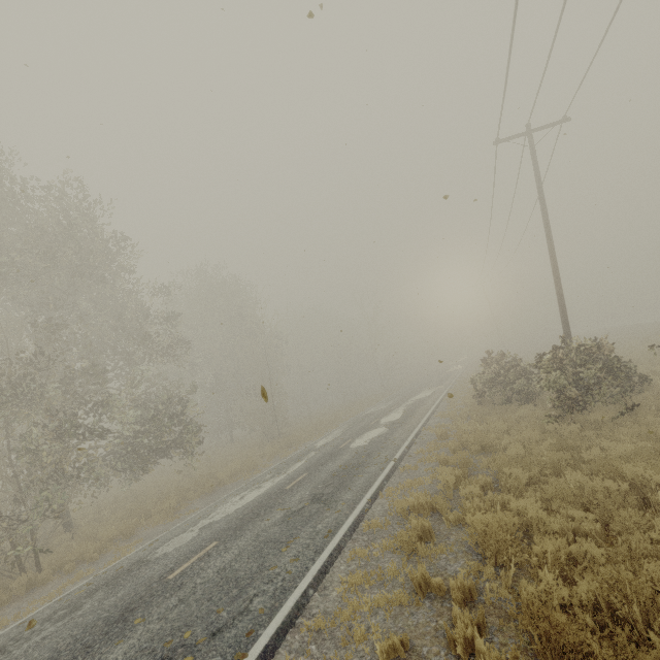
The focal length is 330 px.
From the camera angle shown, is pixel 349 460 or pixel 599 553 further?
pixel 349 460

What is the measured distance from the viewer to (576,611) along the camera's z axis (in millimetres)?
4055

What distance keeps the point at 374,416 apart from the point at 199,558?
17415mm

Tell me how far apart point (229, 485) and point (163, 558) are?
7885mm

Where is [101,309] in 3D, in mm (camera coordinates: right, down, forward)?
(-12027, -1059, 17375)

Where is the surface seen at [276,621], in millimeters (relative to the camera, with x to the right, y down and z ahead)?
(-851, 4666, 5285)

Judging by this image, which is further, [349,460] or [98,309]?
[98,309]

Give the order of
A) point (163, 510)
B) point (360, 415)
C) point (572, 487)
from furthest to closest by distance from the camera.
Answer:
1. point (360, 415)
2. point (163, 510)
3. point (572, 487)

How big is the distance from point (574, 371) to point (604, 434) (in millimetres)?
2610

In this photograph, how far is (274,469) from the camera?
1612 cm

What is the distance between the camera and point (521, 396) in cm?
1524

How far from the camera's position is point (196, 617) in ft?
19.2

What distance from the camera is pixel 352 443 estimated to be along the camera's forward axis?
16.7 meters

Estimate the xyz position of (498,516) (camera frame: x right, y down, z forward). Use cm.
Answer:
(305, 336, 596)

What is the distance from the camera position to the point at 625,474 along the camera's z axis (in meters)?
6.27

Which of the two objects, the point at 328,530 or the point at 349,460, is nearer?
the point at 328,530

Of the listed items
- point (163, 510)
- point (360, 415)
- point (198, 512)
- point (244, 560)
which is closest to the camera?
point (244, 560)

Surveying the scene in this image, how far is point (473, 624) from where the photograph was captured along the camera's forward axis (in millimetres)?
4148

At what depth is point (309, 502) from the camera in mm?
9992

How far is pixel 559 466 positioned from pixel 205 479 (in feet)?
51.3

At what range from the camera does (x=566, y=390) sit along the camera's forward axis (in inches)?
423

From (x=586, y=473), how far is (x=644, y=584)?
3.94m
